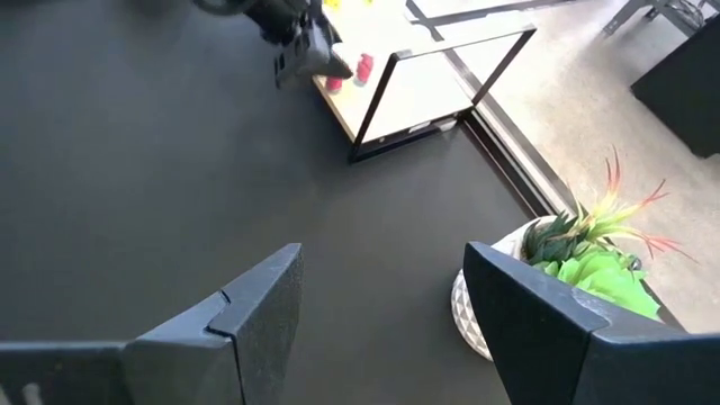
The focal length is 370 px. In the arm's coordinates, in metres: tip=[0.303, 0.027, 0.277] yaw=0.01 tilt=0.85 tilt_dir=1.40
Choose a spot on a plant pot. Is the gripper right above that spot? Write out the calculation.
Plant pot: at (464, 324)
Going straight down, the gripper lands at: (312, 352)
Gap right in the picture ≈ 0.160 m
Gap up in the picture ≈ 0.029 m
Picture right, in the arm's axes = (cos(yaw), sin(yaw)) = (cos(0.01), sin(0.01)) = (1.000, 0.010)
Picture up, in the arm's axes = (-sin(yaw), cos(yaw)) = (-0.010, 1.000)
Move = gap right · picture right + gap up · picture up = 0.160 · (1.000, 0.010) + 0.029 · (-0.010, 1.000) = (0.160, 0.031) m
Goal = tip + move = (0.303, 0.027) + (0.160, 0.031) = (0.463, 0.058) m
Distance to move = √(0.160² + 0.031²) = 0.163 m
Lined up (within 0.02 m)? 0.163 ≥ 0.02, so no
